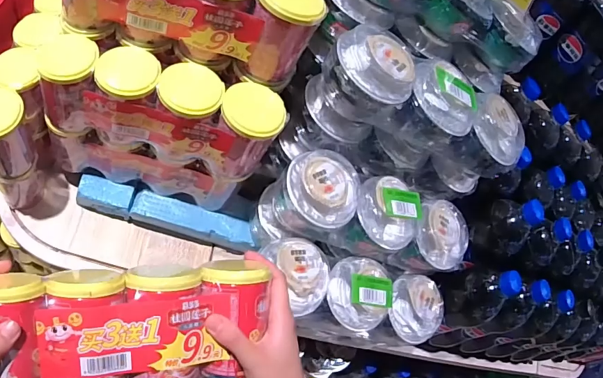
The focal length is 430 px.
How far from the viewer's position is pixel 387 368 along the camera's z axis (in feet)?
2.719

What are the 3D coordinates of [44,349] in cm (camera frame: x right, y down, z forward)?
(-18.7, 12.4, 26.4)

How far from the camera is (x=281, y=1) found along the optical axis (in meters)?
0.370

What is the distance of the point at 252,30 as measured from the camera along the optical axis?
384 millimetres

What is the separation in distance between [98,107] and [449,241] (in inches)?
17.40

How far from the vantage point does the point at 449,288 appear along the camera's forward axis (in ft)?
1.859

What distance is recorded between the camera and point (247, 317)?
35.6 cm

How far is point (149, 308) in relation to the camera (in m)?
0.312

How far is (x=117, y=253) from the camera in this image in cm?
54.5

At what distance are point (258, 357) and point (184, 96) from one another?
0.830 feet

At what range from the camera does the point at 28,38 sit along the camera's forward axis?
0.416 meters

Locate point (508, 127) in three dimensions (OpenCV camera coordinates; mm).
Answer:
(262, -75, 479)

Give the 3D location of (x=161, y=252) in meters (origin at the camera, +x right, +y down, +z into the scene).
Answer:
(-0.195, 0.089, 0.573)

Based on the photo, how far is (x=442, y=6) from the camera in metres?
0.443
